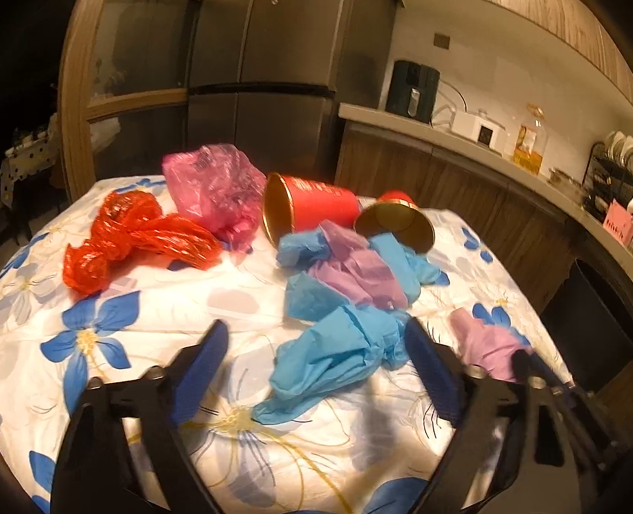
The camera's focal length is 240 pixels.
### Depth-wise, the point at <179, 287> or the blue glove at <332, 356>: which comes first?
The blue glove at <332, 356>.

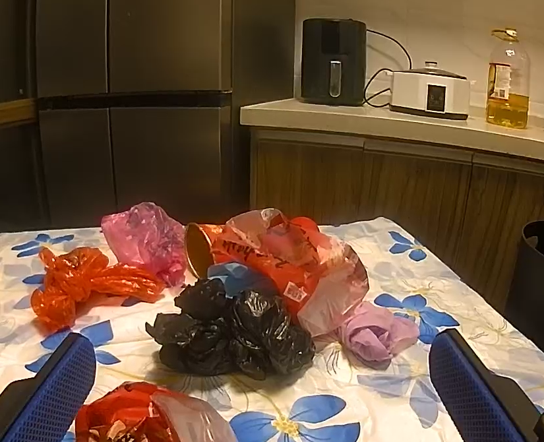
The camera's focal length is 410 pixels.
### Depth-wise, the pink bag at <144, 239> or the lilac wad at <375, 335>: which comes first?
The lilac wad.

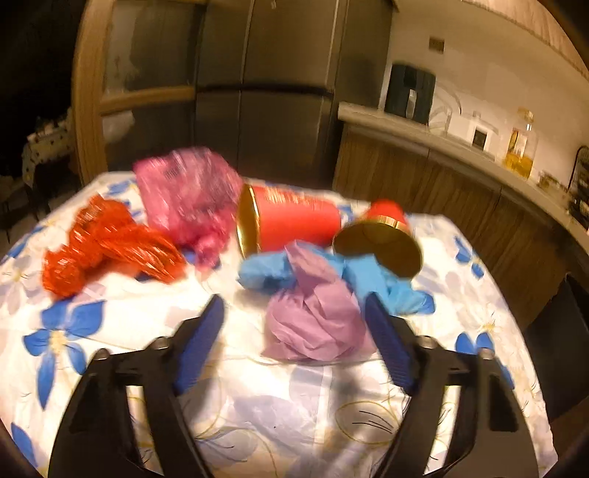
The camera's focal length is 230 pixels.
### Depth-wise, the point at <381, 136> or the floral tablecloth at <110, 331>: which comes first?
The floral tablecloth at <110, 331>.

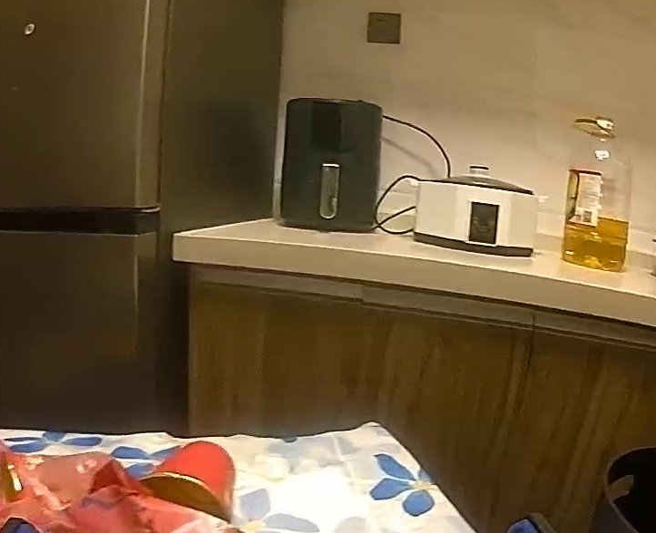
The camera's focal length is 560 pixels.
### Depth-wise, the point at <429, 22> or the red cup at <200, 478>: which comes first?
The red cup at <200, 478>.

